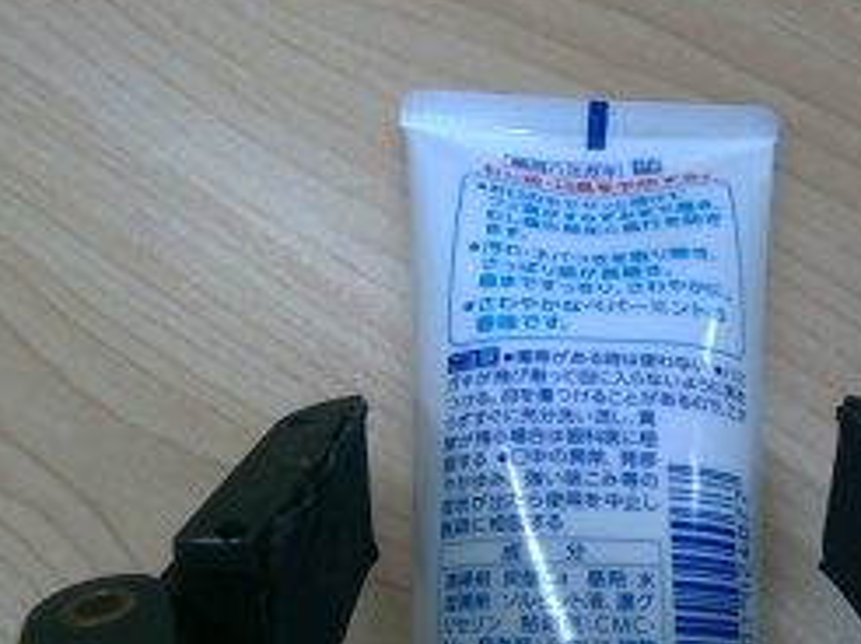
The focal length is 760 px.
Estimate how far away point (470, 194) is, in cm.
11.5
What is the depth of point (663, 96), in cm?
13.5
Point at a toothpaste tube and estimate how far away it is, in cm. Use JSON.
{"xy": [589, 201], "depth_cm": 11.4}
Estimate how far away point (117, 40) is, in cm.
13.7
